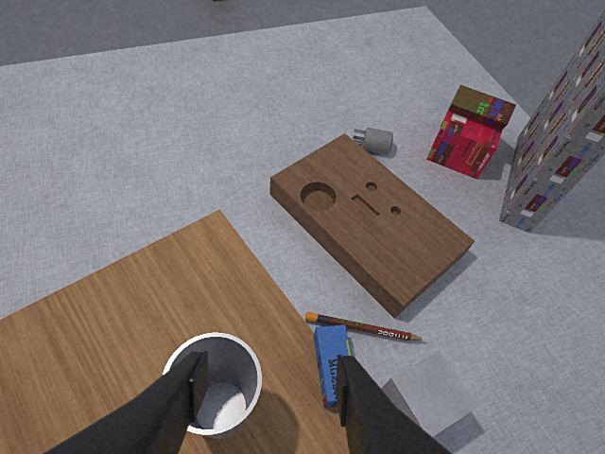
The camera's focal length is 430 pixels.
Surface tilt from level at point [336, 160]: 0°
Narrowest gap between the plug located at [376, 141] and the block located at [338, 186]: 1.5 centimetres
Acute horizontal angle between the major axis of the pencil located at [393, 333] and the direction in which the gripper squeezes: 9°
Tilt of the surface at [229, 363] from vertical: 7°
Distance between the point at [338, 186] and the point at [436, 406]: 25.0 centimetres
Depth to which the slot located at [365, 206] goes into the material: 0.6 centimetres
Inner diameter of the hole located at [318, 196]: 4.1 centimetres
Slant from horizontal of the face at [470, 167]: 90°
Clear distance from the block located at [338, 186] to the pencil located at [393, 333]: 1.4 centimetres
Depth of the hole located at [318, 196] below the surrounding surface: 1.6 centimetres
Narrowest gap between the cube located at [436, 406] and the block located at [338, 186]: 5.3 centimetres
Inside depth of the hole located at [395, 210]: 0.8 centimetres
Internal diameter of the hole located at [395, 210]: 1.2 centimetres
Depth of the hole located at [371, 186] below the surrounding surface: 0.7 centimetres
